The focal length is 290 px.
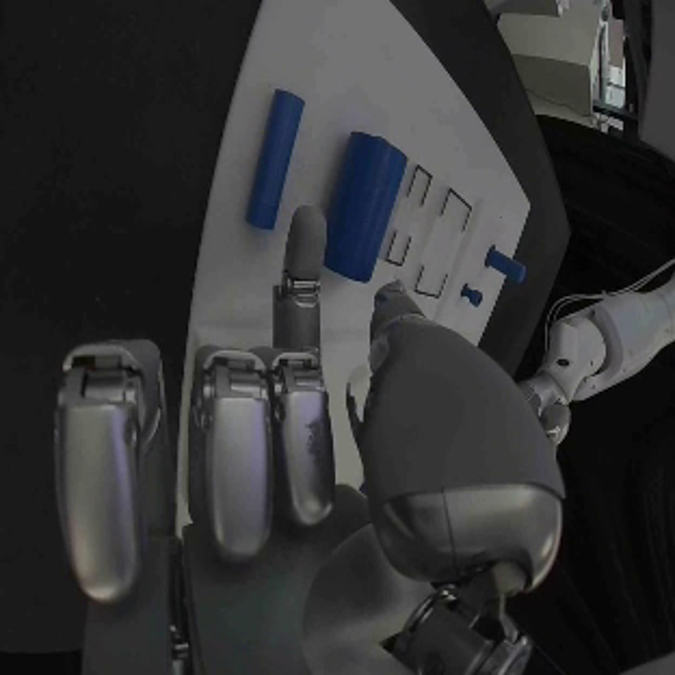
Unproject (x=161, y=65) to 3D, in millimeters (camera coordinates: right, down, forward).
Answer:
(-70, -86, 83)

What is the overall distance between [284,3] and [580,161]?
1.66 metres

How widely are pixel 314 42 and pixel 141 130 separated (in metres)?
0.09

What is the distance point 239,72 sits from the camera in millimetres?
102

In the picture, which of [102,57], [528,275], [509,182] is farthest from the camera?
[528,275]

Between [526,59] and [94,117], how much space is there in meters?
1.61

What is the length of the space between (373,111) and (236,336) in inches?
5.02

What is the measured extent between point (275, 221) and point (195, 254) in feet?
0.14

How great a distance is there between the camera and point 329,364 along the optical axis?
19.4cm

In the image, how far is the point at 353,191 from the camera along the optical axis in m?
0.14

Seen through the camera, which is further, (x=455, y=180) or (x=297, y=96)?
(x=455, y=180)

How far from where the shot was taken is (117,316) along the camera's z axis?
11.3 centimetres

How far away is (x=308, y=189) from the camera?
143 millimetres

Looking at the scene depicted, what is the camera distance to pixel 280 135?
109 mm

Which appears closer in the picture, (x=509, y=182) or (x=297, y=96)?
(x=297, y=96)

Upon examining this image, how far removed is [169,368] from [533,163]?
1.415ft

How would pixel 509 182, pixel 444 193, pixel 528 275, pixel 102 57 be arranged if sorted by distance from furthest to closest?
pixel 528 275
pixel 509 182
pixel 444 193
pixel 102 57

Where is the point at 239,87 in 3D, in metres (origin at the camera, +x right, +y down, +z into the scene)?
(-0.042, -0.085, 0.102)

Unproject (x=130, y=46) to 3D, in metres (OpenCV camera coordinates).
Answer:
(-0.080, -0.090, 0.073)

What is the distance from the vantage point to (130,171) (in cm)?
9.4

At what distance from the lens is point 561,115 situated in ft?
3.47

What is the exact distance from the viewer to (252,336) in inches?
6.29

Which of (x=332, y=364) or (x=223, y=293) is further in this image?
(x=332, y=364)
